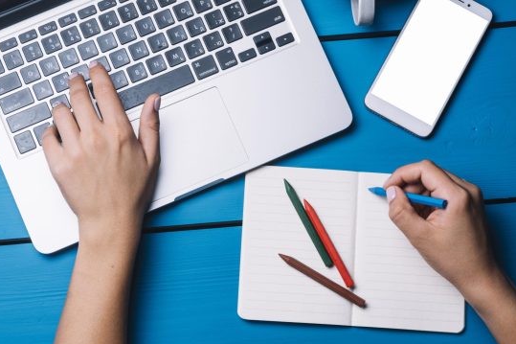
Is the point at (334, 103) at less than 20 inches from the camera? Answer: no
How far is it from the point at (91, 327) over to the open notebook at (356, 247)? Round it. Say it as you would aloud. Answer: ten inches
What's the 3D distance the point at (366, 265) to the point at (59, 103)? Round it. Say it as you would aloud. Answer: thirteen inches
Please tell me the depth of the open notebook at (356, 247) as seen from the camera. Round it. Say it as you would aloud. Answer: thirty-three inches
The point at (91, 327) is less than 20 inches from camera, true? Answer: no
